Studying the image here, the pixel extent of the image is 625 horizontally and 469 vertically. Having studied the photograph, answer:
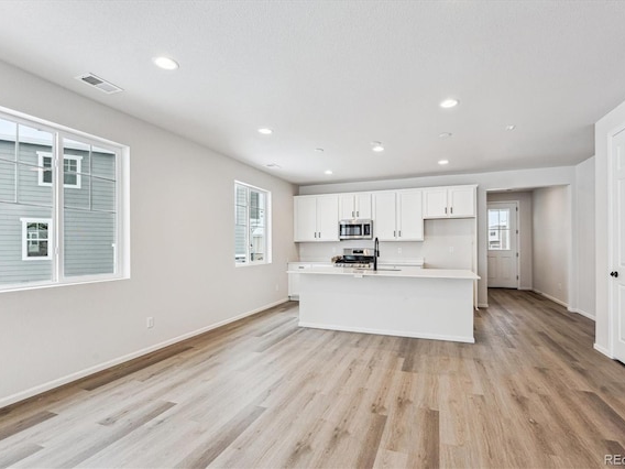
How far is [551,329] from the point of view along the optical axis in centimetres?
442

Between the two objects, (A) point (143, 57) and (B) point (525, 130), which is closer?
(A) point (143, 57)

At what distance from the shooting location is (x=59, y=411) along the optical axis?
2.49 meters

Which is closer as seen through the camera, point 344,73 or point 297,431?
point 297,431

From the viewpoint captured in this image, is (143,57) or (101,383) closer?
(143,57)

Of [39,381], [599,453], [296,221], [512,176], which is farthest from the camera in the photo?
[296,221]

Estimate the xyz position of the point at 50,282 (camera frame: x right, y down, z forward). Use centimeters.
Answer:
(-234, 43, 292)

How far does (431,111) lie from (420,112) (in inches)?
4.4

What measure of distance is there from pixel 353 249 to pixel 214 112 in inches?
168

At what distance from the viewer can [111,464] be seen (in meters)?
1.87

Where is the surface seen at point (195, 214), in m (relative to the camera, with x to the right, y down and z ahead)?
(-1.62, -0.28, 4.46)

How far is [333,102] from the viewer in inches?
124

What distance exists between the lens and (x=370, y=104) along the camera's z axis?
3.17 metres

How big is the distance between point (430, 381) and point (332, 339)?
1.56m

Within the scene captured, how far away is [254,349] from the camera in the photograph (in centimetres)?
380

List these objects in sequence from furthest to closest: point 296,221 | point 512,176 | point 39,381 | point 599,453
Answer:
point 296,221
point 512,176
point 39,381
point 599,453

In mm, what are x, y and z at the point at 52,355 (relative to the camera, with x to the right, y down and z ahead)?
(-2270, 1054, 2846)

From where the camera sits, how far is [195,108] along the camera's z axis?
333cm

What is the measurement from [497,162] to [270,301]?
486cm

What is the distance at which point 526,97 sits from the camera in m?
2.95

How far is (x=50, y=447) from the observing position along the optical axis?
6.73 ft

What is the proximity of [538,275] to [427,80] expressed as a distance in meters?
6.81

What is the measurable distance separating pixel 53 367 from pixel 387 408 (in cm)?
289
